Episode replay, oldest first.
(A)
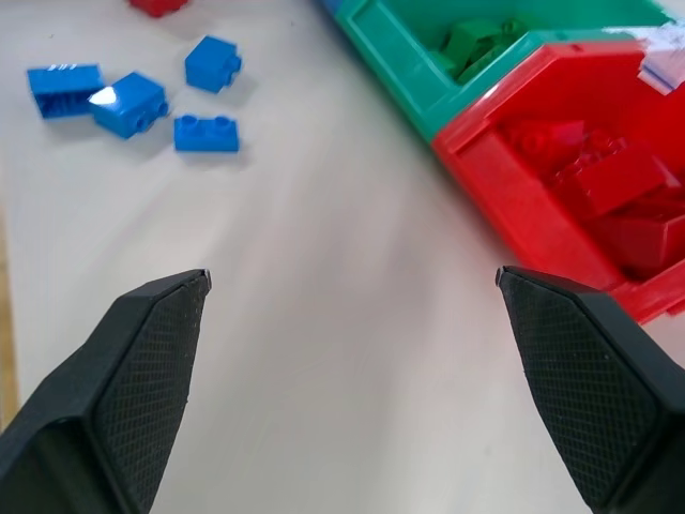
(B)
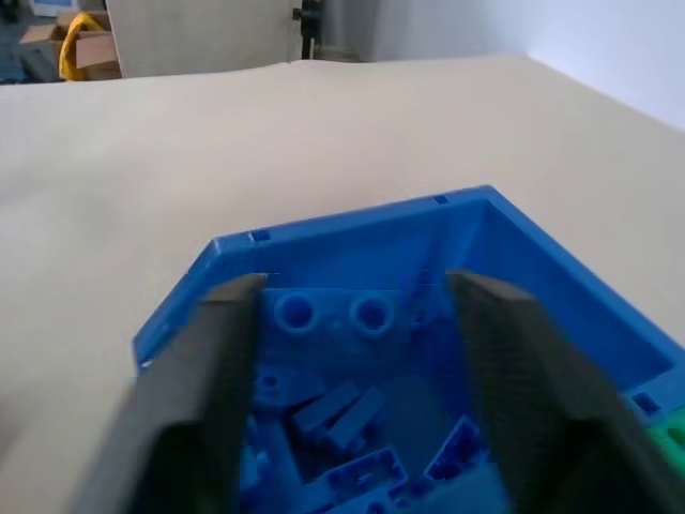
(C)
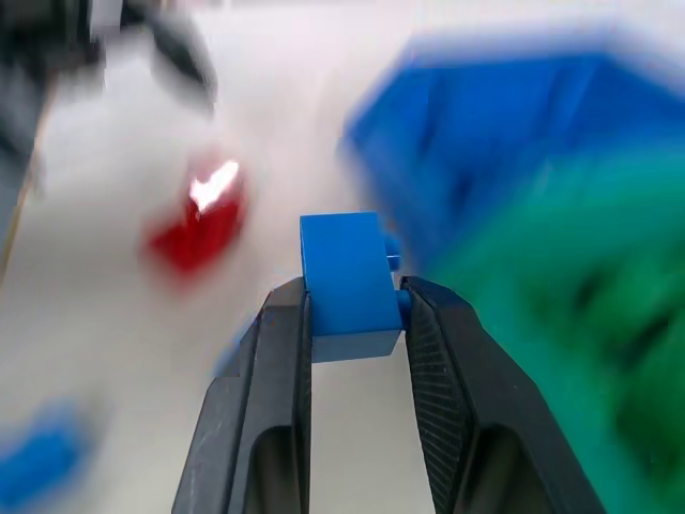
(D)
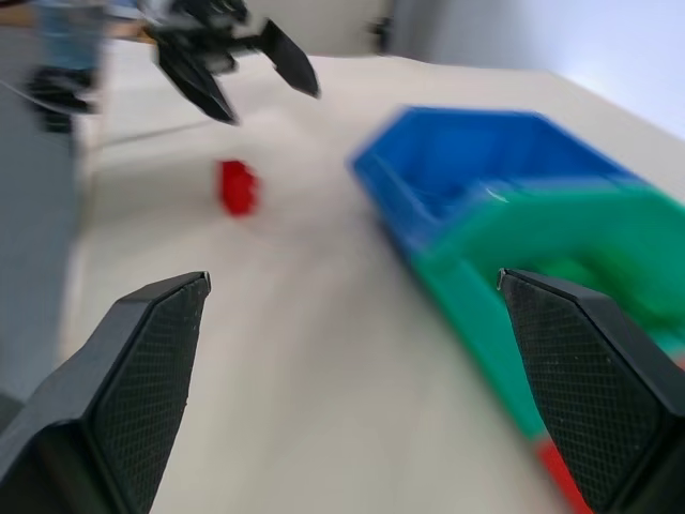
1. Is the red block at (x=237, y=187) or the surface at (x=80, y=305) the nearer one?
The surface at (x=80, y=305)
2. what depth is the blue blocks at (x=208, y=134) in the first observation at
21.5 centimetres
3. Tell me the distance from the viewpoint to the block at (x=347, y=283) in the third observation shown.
9.6 centimetres
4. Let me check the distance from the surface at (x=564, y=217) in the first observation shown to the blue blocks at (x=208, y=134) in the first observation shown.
17.6 centimetres
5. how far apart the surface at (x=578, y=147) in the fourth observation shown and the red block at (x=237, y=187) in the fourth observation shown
26.6 centimetres
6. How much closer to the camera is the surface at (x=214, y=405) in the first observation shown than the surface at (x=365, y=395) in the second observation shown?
3.9 centimetres
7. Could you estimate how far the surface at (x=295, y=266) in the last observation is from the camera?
28.4 centimetres
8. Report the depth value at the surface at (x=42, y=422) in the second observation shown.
18.7 centimetres
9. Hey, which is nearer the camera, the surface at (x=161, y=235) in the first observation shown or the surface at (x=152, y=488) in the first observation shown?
The surface at (x=152, y=488) in the first observation shown
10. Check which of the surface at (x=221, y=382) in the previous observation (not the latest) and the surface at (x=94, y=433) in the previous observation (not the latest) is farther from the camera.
The surface at (x=94, y=433) in the previous observation (not the latest)
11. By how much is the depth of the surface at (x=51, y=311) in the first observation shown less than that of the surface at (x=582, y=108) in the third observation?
12.0 centimetres
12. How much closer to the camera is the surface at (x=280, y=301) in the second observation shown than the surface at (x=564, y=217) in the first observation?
4.5 centimetres
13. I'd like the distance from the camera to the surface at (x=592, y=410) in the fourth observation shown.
6.8 centimetres
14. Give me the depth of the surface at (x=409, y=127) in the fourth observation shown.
33.0 centimetres
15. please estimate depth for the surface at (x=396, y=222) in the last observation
28.2 centimetres
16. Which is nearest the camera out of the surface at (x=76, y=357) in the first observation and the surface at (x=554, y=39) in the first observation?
The surface at (x=76, y=357) in the first observation
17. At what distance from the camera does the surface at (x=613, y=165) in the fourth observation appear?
30.8 centimetres
